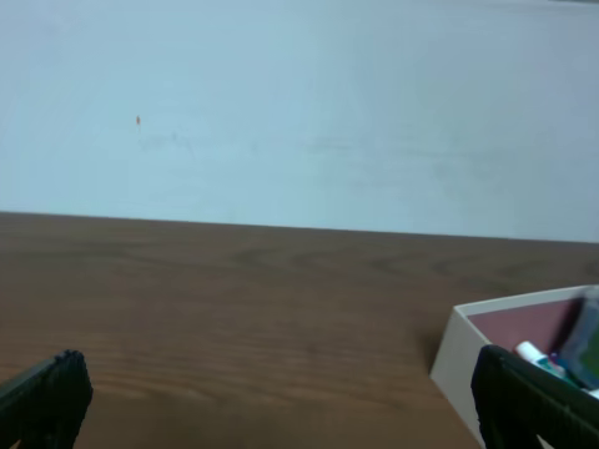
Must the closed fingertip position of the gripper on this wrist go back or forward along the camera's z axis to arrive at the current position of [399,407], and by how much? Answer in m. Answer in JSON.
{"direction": "forward", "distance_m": 0.294}

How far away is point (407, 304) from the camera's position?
1.731 ft

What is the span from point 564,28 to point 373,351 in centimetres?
49.2

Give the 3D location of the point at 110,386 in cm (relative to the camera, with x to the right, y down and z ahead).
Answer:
(-18.2, 15.5, 37.5)

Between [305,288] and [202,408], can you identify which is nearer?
[202,408]

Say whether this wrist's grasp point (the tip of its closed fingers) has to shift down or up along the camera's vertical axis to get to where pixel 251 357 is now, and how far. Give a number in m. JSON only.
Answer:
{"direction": "down", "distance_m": 0.106}

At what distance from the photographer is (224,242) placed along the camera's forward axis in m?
0.624

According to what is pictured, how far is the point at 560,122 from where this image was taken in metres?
0.614

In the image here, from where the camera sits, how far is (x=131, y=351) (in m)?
0.415

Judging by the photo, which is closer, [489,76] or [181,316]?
[181,316]

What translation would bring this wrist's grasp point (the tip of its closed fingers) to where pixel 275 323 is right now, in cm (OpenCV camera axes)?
(-2.2, 8.2, 37.9)

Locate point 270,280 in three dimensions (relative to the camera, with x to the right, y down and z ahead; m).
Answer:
(-0.041, 0.076, 0.551)

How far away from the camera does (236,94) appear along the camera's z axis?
583 millimetres

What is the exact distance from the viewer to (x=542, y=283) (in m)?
0.599

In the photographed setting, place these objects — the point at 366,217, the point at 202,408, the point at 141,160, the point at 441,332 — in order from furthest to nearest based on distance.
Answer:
the point at 366,217
the point at 141,160
the point at 441,332
the point at 202,408

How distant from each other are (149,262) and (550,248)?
0.641 m

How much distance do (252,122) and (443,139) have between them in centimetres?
28.6

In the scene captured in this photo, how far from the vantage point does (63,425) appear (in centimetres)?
8.2

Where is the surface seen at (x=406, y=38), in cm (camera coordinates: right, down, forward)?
(14.3, -25.1, 55.5)

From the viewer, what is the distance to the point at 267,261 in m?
0.591

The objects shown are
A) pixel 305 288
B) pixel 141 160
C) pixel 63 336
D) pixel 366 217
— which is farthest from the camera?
pixel 366 217

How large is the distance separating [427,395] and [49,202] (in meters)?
0.637

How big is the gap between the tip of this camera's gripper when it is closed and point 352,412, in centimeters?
32.2

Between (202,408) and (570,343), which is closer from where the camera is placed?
(202,408)

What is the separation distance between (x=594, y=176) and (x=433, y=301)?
0.349m

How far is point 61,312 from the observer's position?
0.456 m

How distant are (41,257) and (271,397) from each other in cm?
39.6
